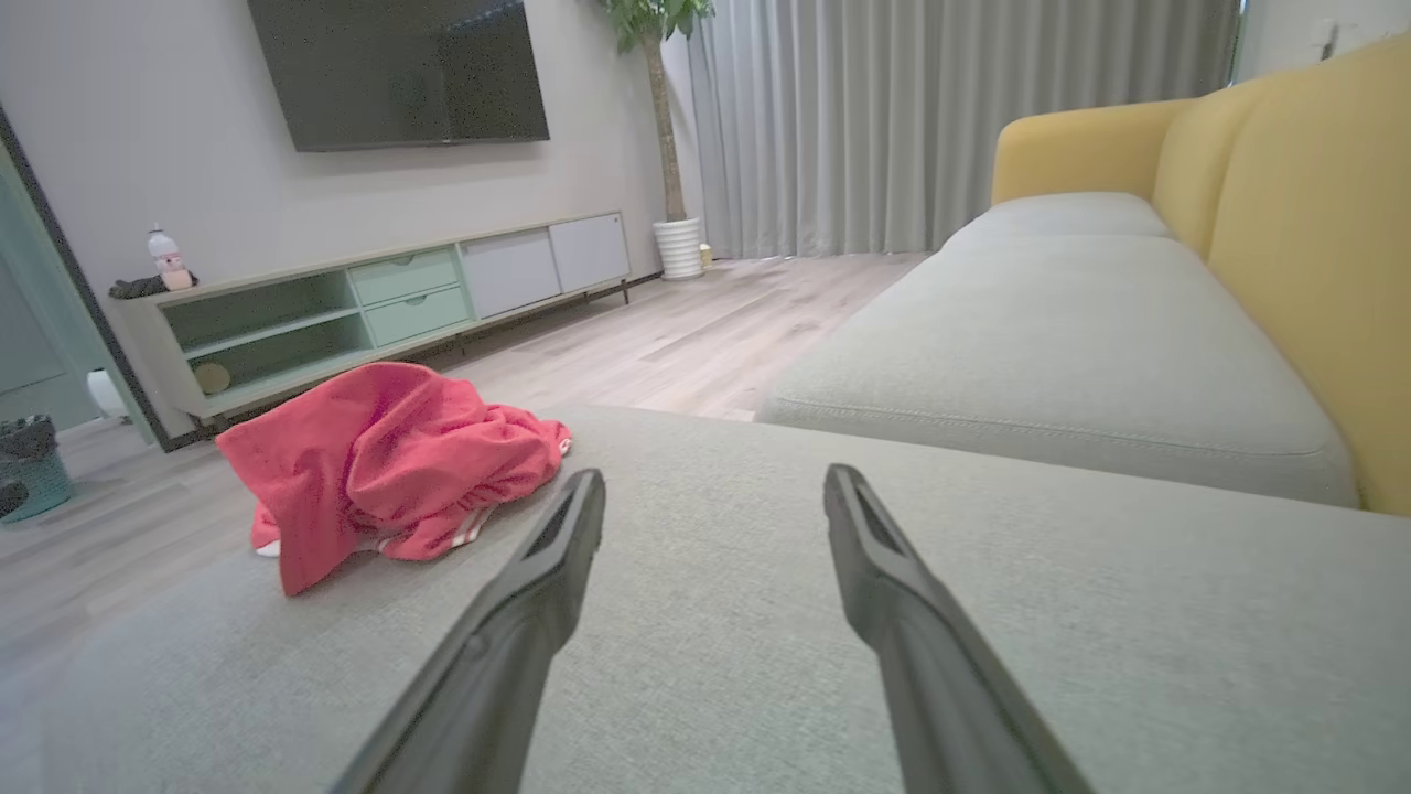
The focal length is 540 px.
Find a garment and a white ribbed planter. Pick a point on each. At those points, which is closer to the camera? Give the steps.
Garment: at (379, 464), depth ~ 34.0 cm
White ribbed planter: at (678, 233), depth ~ 344.5 cm
Comparison: 34.0 < 344.5
Answer: garment
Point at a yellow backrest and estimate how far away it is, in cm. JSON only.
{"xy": [1310, 244], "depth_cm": 62.9}
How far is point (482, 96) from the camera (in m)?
2.434
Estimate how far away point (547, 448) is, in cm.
41.1
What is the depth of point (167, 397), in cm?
162.8
